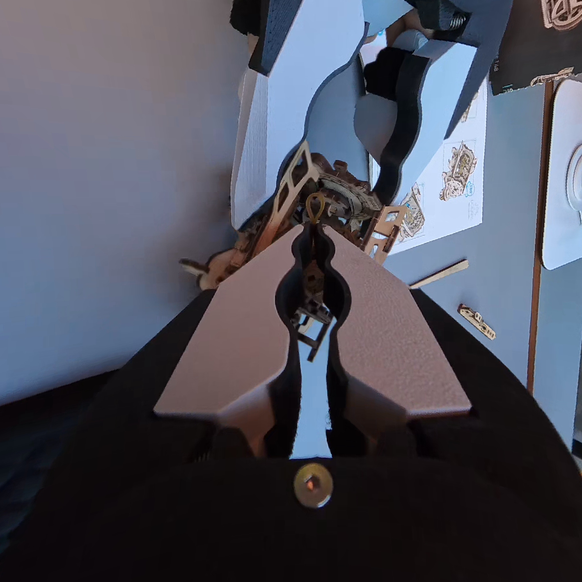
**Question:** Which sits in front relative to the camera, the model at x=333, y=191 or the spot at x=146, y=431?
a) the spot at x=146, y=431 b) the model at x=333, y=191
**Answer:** a)

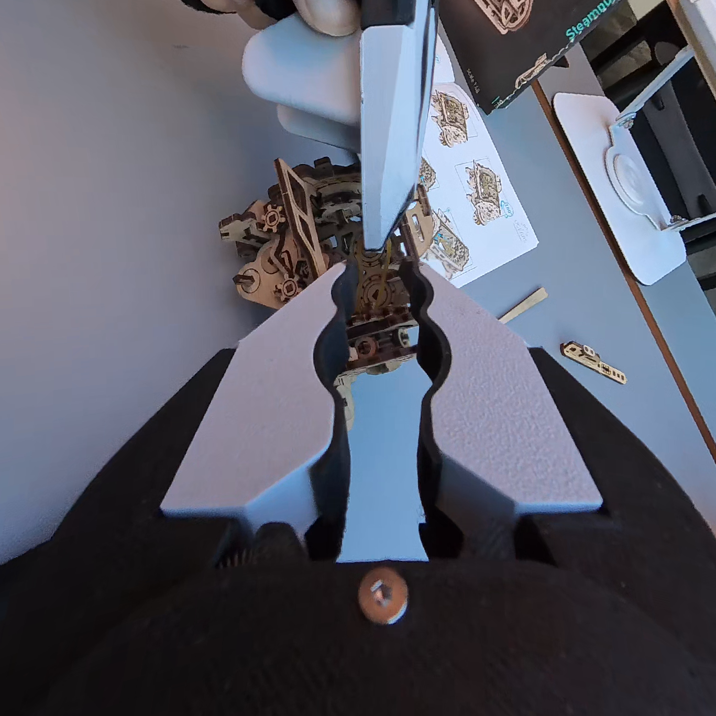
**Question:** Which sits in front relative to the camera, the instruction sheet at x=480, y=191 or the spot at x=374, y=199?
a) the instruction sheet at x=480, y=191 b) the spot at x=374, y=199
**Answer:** b)

